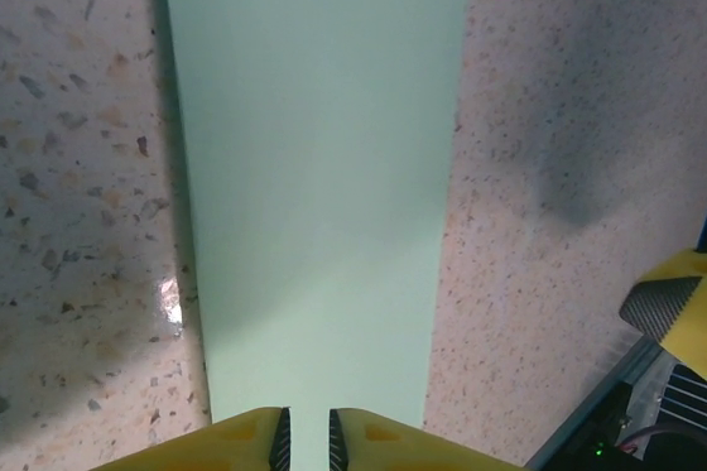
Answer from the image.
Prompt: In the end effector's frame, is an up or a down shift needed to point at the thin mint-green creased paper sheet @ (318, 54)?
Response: Up.

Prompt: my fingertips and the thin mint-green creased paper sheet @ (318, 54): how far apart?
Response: 3.2 in.

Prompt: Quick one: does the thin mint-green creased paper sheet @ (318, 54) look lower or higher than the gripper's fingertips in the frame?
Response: Higher.

